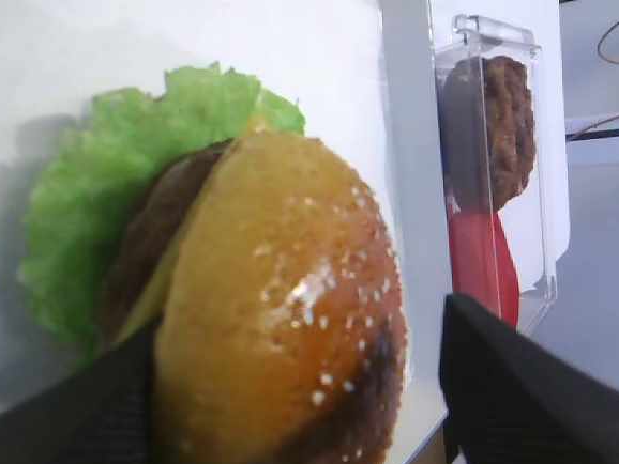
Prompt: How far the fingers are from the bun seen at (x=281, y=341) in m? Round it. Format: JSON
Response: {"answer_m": 0.03}

